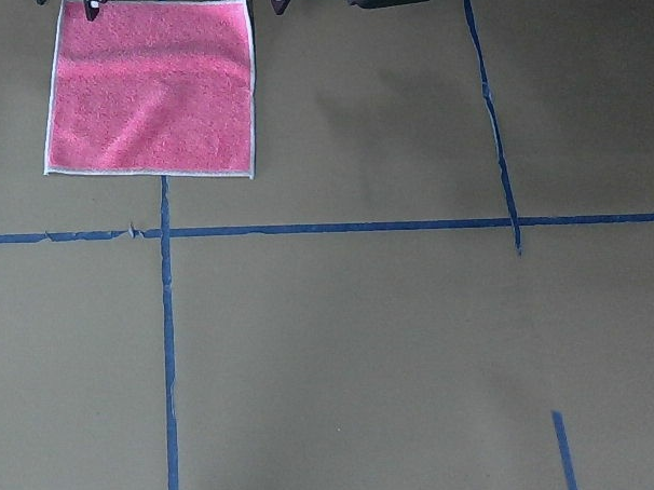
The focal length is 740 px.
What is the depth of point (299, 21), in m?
0.96
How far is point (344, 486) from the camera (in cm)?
73.7
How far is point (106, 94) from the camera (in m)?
0.90
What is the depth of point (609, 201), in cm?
87.7
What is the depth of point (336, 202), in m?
0.86
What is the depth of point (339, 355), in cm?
78.9
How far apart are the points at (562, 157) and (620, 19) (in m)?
0.23
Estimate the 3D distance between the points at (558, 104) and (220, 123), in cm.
42.2
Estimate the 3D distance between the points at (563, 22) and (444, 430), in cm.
54.6
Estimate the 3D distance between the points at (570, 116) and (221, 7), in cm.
45.6
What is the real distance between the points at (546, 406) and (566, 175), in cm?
27.0
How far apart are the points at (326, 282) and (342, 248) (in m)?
0.04
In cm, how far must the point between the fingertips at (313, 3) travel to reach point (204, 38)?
16.8
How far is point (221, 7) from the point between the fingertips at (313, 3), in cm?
16.9
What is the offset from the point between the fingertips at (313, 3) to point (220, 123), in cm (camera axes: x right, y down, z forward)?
-10.2, 13.1, 6.4
